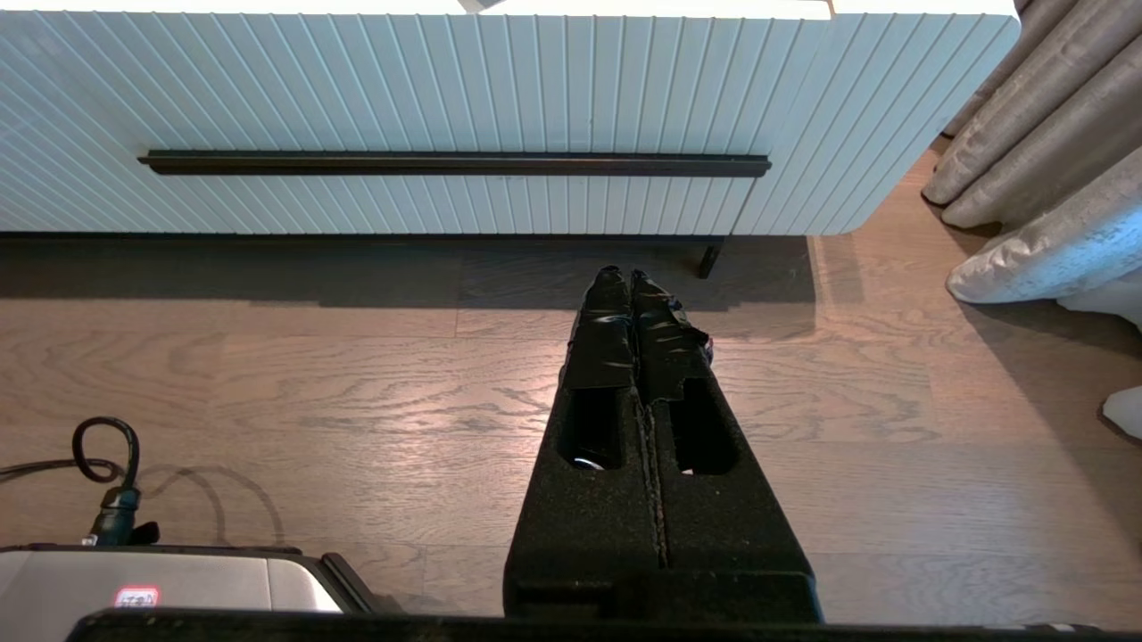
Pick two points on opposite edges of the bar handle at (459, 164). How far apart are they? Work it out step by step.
Physical size ≈ 59.7 cm
Edge pixels: (140, 162), (770, 166)
Size in the image = sqrt((770 - 140)^2 + (166 - 162)^2) = 630 px
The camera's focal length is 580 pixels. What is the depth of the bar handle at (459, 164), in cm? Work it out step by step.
Depth = focal length * physical size / size in the image = 580 * 59.7 / 630 = 55.0 cm
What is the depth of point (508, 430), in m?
0.72
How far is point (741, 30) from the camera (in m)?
0.42
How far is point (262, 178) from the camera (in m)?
0.59
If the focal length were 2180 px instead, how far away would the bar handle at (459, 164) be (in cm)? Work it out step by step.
Depth = focal length * physical size / size in the image = 2180 * 59.7 / 630 = 206.6 cm
